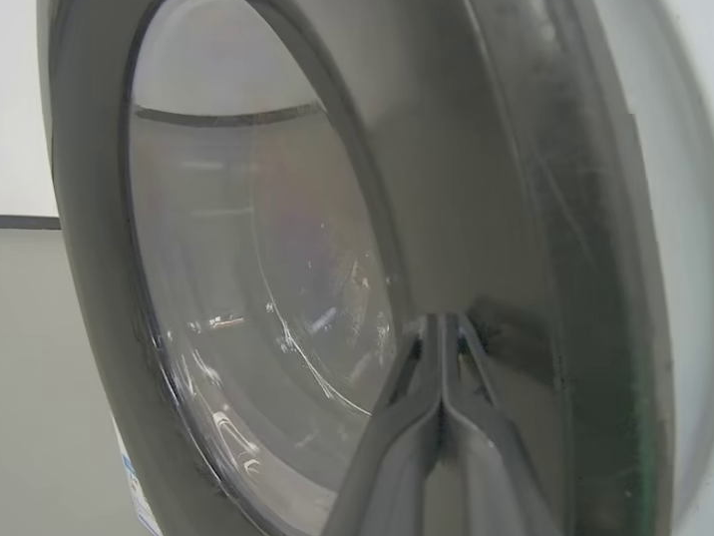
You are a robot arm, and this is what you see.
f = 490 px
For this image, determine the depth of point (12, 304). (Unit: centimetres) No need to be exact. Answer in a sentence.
From the viewpoint of this photo, point (12, 304) is 119 centimetres away.
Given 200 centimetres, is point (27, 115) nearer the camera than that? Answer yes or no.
yes
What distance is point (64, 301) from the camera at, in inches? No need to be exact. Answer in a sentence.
Seen from the camera, point (64, 301) lies at a depth of 47 inches.
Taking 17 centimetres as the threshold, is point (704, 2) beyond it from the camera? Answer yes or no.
no
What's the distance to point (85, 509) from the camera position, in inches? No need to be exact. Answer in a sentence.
The camera sees point (85, 509) at a depth of 28 inches.
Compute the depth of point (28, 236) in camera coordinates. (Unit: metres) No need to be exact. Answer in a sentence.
The camera is separated from point (28, 236) by 1.55 metres.
